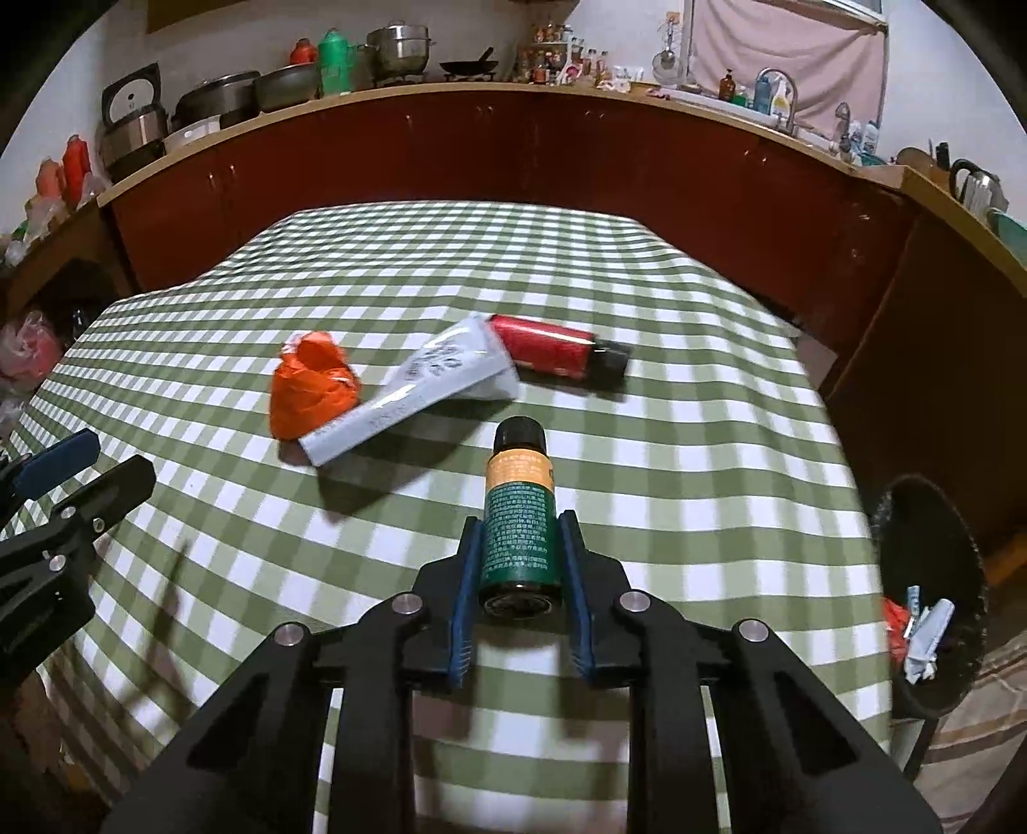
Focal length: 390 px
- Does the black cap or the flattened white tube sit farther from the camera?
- the black cap
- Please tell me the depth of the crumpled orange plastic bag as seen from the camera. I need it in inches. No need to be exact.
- 6 in
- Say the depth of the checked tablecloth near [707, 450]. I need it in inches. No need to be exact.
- 6 in
